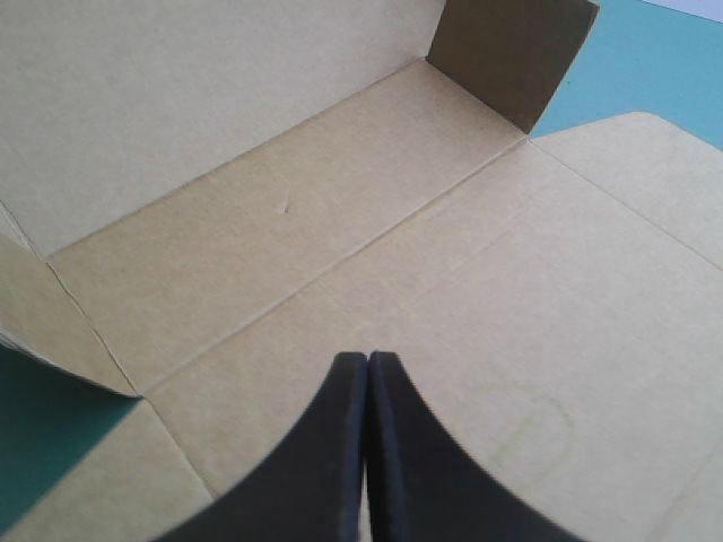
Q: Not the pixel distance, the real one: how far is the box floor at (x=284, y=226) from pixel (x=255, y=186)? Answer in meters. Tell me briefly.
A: 0.040m
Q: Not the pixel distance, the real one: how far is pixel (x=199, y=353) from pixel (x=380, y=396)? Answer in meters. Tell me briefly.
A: 0.197m
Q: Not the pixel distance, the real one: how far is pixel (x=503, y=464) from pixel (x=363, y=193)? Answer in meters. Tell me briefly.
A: 0.182m
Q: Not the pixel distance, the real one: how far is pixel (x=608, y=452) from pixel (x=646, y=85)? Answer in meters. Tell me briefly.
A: 0.338m
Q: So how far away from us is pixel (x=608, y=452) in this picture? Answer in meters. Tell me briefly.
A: 0.256m, roughly.
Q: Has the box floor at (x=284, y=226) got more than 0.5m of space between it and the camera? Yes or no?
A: No
